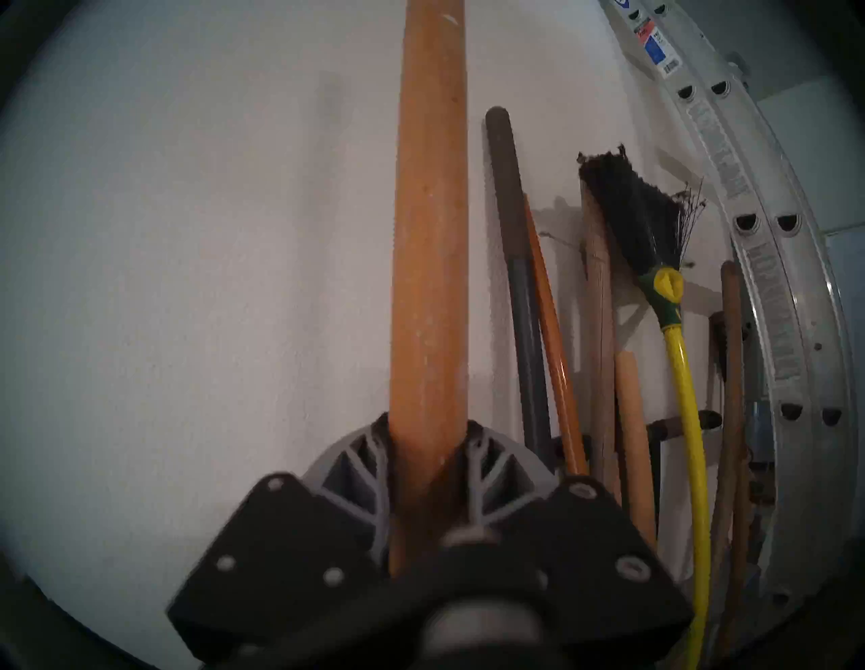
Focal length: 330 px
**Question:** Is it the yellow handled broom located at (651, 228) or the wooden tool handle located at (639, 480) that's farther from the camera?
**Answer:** the yellow handled broom

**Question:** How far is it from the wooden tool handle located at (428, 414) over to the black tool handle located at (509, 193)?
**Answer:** ~38 cm

